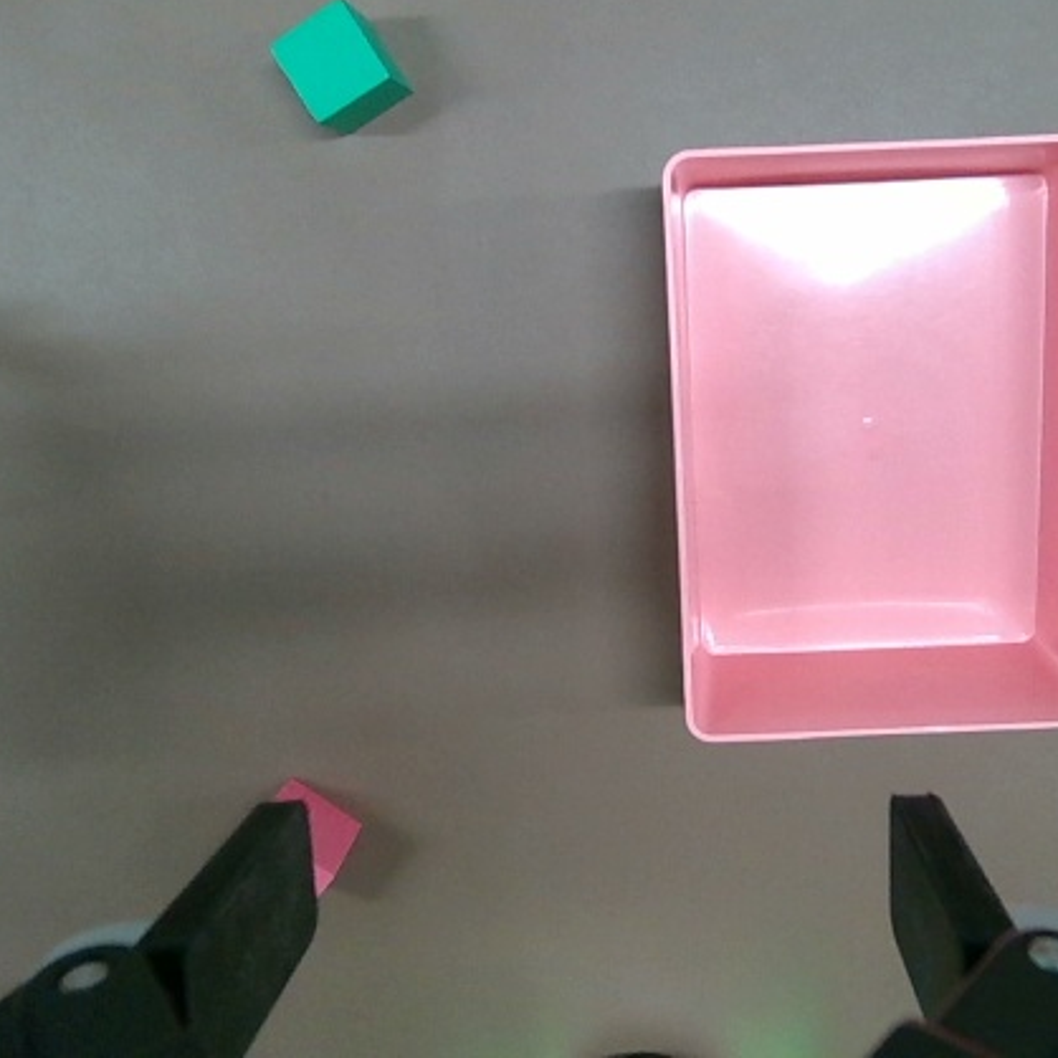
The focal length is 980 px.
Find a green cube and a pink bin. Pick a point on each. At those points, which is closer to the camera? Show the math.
Green cube: at (337, 64), depth ≈ 52.8 cm
Pink bin: at (904, 312), depth ≈ 60.1 cm
Depths: 52.8 < 60.1
Closer to the camera: green cube
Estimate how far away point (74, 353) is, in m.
0.615
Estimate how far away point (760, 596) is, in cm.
64.0
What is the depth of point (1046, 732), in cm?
65.6
